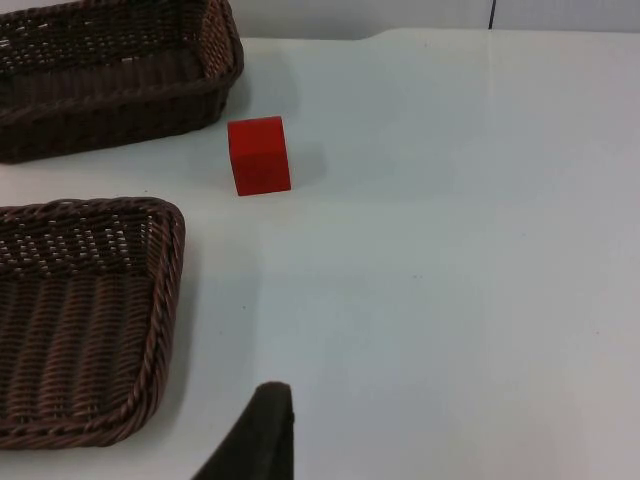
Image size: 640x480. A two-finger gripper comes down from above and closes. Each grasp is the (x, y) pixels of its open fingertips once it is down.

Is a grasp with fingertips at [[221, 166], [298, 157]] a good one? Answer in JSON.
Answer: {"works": true}

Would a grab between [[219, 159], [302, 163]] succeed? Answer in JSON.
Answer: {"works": true}

